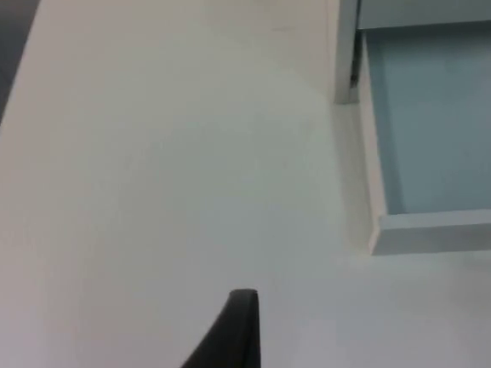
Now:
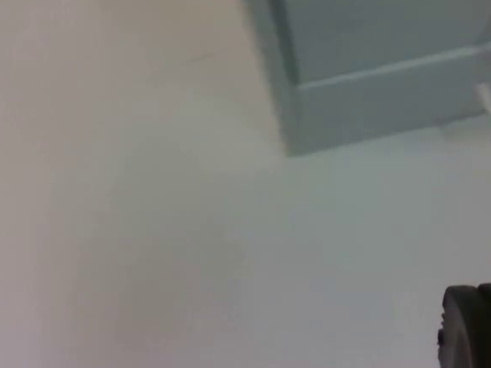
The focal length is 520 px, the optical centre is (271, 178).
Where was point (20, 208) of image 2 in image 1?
[126, 104]
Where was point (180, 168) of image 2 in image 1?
[253, 94]
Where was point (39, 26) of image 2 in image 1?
out of view
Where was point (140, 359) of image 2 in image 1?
[205, 217]
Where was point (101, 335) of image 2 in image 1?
[178, 196]
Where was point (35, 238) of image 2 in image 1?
[134, 126]
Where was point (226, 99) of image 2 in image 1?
[296, 52]
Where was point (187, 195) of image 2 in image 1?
[256, 113]
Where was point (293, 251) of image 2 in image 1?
[332, 162]
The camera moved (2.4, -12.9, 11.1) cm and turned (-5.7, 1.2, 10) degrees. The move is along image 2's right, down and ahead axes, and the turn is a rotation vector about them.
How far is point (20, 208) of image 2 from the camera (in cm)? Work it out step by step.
Same point in image 1: (126, 104)
Lens distortion: small
Without the rotation = (126, 104) rotated by (5.7, -1.2, -10) degrees = (96, 78)
Disparity in y = 78 - 208 = -130 px
Pixels from centre = 78 - 178 = -100 px
Depth = (focal length * move down - pixels from centre * move ahead) / disparity = (520 * (-12.9) - (-100) * 11.1) / (-130) = (-6708 - (-1110)) / (-130) = -5598 / (-130) = 43.1 cm
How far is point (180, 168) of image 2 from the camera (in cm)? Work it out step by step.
Same point in image 1: (253, 94)
Lens distortion: small
Without the rotation = (253, 94) rotated by (5.7, -1.2, -10) degrees = (222, 46)
Disparity in y = 46 - 168 = -122 px
Pixels from centre = 46 - 178 = -132 px
Depth = (focal length * move down - pixels from centre * move ahead) / disparity = (520 * (-12.9) - (-132) * 11.1) / (-122) = (-6708 - (-1465.2)) / (-122) = -5242.8 / (-122) = 43.0 cm
